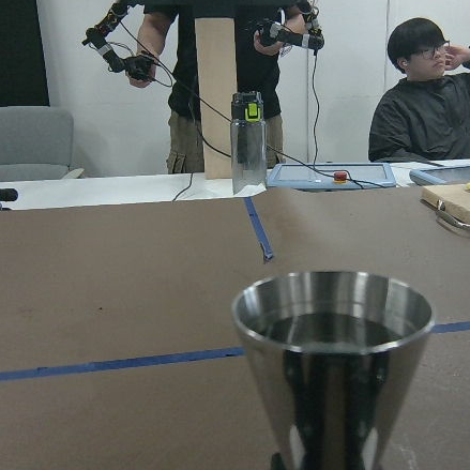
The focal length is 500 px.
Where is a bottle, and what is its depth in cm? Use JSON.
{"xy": [248, 126], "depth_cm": 92.7}
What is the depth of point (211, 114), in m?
1.273
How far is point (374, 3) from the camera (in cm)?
254.0
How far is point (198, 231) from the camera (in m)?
0.573
